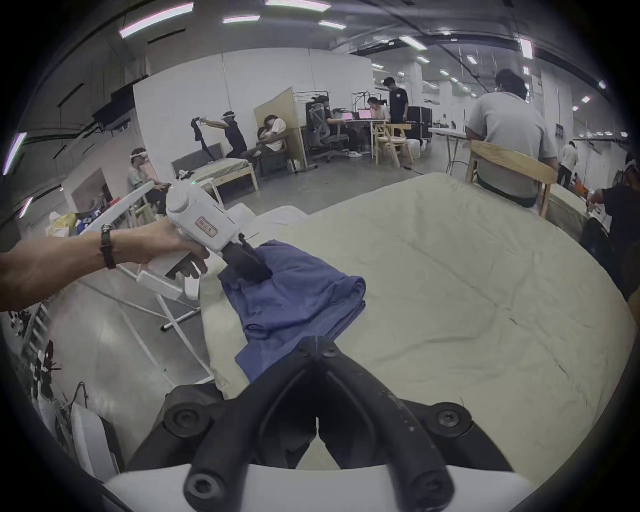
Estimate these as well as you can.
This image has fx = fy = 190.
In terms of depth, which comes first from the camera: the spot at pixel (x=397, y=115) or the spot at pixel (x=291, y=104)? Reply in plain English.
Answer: I'd say the spot at pixel (x=291, y=104).
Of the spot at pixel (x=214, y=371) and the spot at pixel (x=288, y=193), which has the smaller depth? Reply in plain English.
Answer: The spot at pixel (x=214, y=371) is closer.
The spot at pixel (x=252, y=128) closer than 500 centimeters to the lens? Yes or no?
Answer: yes
